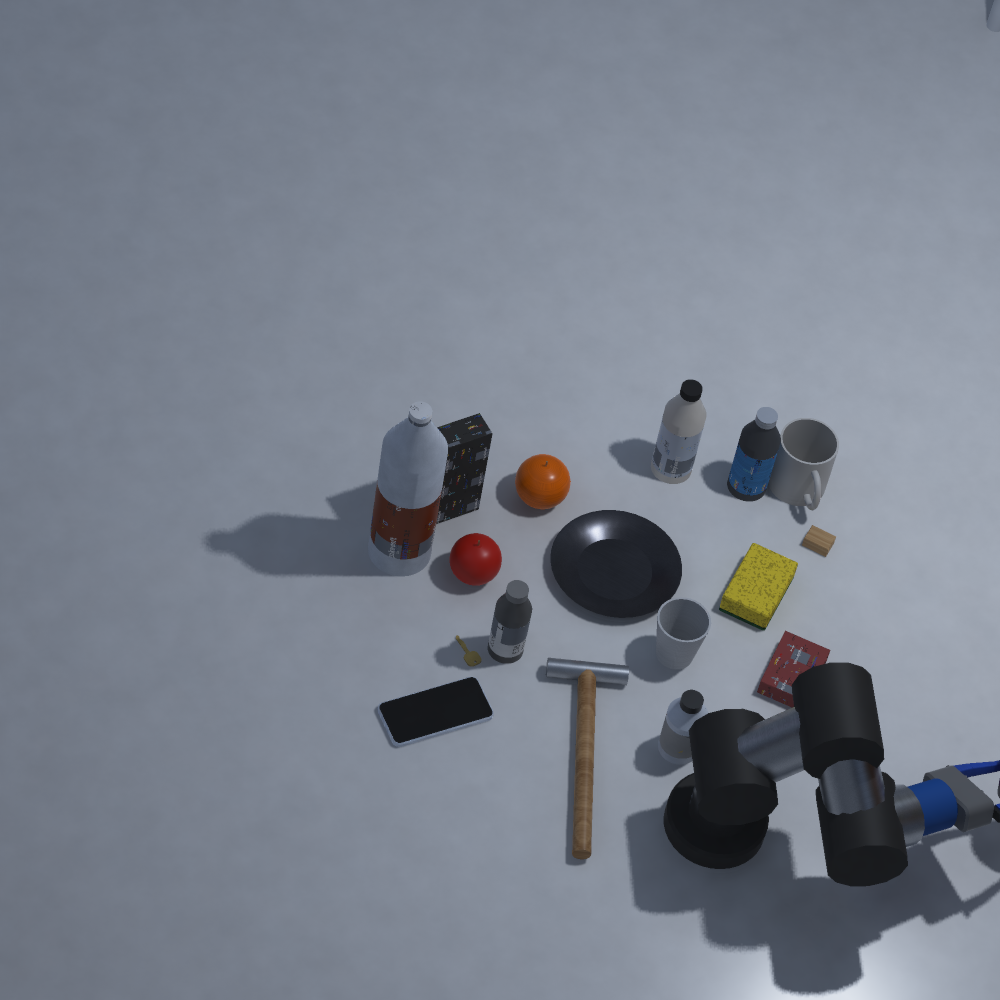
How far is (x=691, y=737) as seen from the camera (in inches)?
156.20

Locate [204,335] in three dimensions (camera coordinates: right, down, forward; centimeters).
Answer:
(-42.8, -23.8, 447.4)

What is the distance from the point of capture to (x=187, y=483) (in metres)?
4.309

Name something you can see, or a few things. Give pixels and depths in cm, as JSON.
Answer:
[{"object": "mug", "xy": [804, 462], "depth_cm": 433.4}, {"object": "plate", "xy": [616, 563], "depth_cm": 430.6}]

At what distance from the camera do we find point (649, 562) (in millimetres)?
4313

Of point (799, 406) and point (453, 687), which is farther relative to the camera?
point (799, 406)

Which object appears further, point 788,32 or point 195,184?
point 788,32

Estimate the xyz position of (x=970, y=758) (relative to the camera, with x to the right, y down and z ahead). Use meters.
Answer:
(0.637, 0.350, 4.181)

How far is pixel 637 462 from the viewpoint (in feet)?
14.515

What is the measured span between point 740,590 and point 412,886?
0.653 meters

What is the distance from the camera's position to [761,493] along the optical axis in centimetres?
440.0

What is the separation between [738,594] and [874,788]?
47.5 centimetres

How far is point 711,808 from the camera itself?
392.4cm

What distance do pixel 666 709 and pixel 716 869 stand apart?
252 millimetres

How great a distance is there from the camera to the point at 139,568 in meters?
4.212

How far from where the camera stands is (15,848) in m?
3.927

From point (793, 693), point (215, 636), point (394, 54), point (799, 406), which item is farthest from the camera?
point (394, 54)

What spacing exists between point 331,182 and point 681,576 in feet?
2.861
